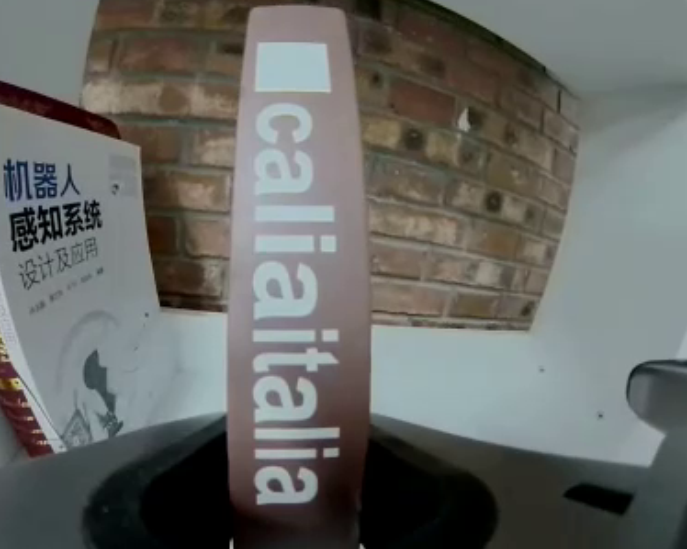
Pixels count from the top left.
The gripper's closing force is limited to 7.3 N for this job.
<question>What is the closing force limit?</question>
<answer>The closing force limit is 7.3 N.</answer>
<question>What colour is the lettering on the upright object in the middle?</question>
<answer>White</answer>
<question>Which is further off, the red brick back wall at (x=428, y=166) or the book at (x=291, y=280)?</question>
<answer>the red brick back wall</answer>
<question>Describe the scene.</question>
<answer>A long pinkish-brown object with white lettering stands upright in the centre, close to the camera, with dark gripper parts below it. Behind it are a brick-patterned back and white surfaces. A book with Chinese writing on its cover stands on the left.</answer>
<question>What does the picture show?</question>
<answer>A gripper's view of a long, lettered pinkish-brown object held upright in front of a brick-patterned background, with books to the left.</answer>
